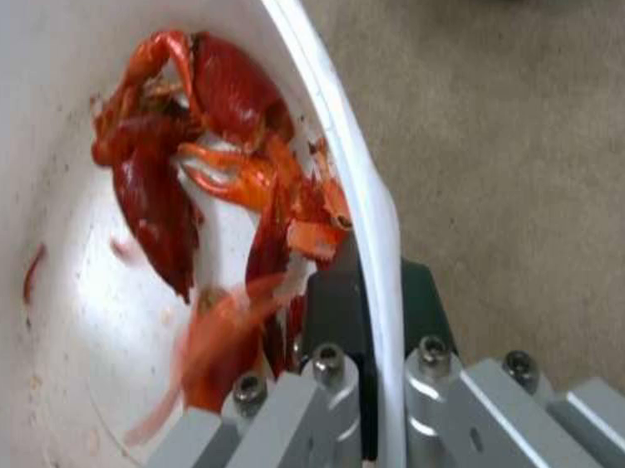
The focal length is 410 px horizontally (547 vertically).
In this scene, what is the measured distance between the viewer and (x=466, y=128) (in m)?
0.721

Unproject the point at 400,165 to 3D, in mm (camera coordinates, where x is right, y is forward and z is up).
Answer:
(169, 773, 98)

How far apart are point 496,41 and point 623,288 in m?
0.366

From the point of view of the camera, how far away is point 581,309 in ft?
2.098

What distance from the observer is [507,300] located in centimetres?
68.9

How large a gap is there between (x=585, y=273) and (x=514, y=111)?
0.231m

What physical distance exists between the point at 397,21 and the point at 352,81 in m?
0.122

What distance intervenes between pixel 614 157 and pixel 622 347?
0.738 ft

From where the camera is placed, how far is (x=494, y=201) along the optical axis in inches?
27.52

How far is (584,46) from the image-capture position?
24.84 inches

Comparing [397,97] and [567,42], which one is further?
[397,97]

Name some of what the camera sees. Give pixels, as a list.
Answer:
- container (14, 50)

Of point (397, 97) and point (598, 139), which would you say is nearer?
point (598, 139)

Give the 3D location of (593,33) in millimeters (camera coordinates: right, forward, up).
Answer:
(450, 623, 240)

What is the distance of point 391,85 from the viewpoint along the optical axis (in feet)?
2.573

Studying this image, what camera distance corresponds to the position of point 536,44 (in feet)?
2.181

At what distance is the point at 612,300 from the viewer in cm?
62.1
